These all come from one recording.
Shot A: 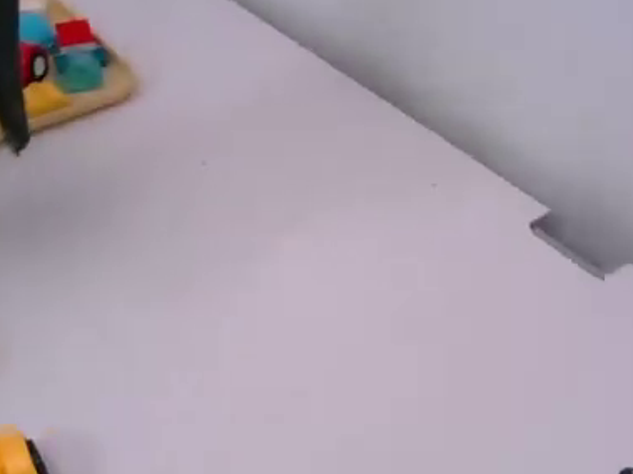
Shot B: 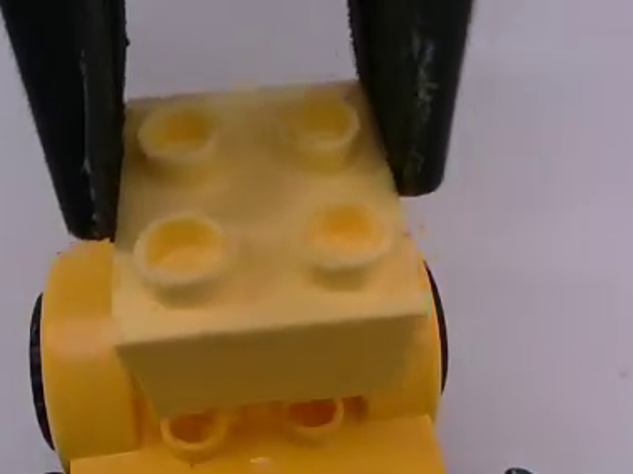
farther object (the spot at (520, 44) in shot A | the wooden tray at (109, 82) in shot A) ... The wooden tray at (109, 82) in shot A.
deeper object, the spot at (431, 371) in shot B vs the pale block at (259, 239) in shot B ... The spot at (431, 371) in shot B.
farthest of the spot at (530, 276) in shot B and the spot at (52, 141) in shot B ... The spot at (530, 276) in shot B.
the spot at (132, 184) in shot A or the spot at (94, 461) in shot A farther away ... The spot at (132, 184) in shot A.
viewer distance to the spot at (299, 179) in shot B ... 7.6cm.
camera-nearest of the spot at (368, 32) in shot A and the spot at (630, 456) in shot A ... The spot at (630, 456) in shot A.
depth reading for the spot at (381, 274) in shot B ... 7.0cm.
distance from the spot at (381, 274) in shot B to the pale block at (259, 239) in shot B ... 1.4cm.
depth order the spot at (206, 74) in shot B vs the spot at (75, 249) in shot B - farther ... The spot at (206, 74) in shot B.
